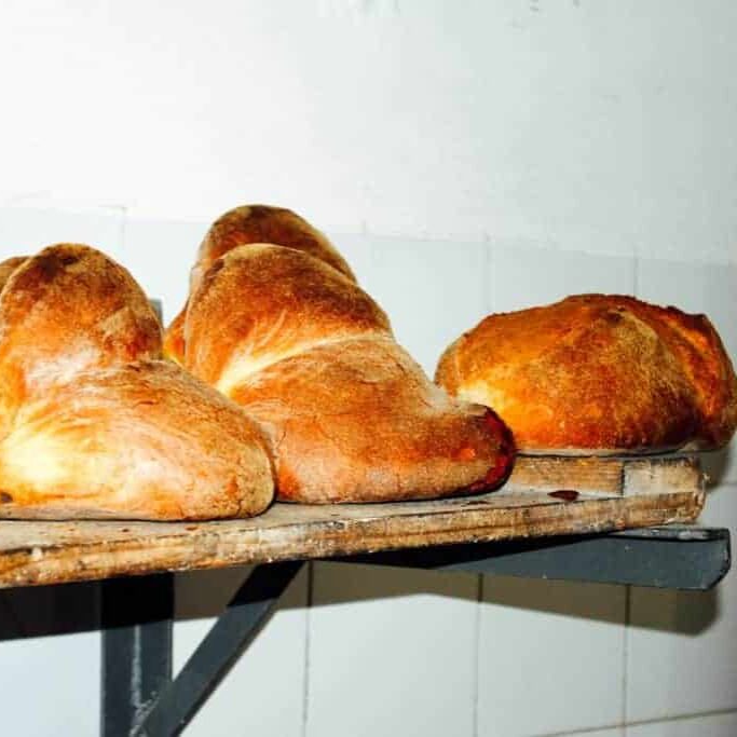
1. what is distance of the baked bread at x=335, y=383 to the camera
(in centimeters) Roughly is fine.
148
